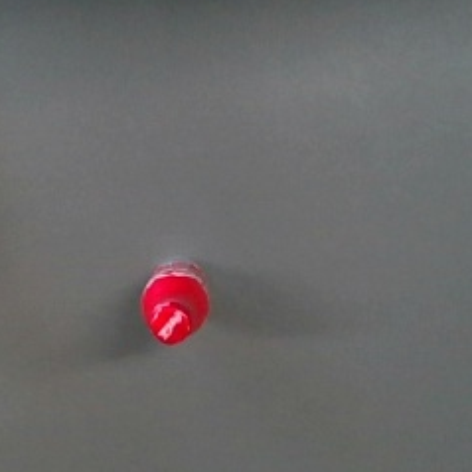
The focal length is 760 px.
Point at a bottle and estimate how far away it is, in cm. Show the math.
Position in the image: (174, 297)
Edges: (143, 310), (208, 294)
Apparent size = sqrt((208 - 143)^2 + (310 - 294)^2) = 67 px
True size: about 5.2 cm
Distance = focal length * true size / apparent size = 760 * 5.2 / 67 = 59.0 cm
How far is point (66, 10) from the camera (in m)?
0.668
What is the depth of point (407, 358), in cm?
68.7
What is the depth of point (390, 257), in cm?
67.9
